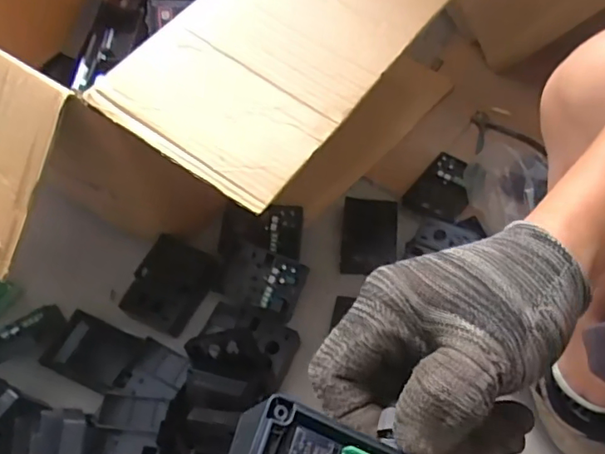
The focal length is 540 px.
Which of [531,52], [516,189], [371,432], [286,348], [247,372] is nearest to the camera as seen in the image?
[371,432]

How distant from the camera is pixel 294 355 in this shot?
77.2 centimetres

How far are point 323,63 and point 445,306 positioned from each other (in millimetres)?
434

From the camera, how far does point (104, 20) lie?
3.250 ft

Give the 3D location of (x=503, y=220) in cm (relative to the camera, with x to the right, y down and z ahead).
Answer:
(31.3, -1.0, 80.7)

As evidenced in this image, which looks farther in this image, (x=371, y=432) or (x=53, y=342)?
(x=53, y=342)

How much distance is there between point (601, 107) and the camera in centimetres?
37.3

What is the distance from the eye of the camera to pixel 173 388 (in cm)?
71.8

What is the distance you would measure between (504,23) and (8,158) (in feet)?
2.470

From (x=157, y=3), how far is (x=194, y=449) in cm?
73.8

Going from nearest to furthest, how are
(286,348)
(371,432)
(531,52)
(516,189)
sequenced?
1. (371,432)
2. (286,348)
3. (516,189)
4. (531,52)

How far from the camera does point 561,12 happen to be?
2.586 ft

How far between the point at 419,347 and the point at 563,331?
0.202ft

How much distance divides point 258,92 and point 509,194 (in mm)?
449

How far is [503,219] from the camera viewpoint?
31.78 inches

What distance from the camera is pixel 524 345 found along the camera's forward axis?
0.208m

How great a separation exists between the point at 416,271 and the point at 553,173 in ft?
0.892

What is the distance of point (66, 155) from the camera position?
74.8cm

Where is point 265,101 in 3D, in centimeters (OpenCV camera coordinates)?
(-3.7, -13.0, 56.9)

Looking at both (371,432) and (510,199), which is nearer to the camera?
(371,432)

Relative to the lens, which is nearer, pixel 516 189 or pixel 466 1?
pixel 516 189

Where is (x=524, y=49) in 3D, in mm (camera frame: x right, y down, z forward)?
(384, -307, 893)

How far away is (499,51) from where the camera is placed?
37.05 inches
